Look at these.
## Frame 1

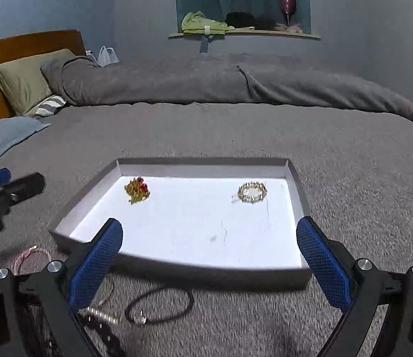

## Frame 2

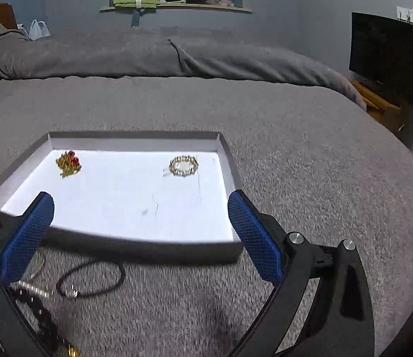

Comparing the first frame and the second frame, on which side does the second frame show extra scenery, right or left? right
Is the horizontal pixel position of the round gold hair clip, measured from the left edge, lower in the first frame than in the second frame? no
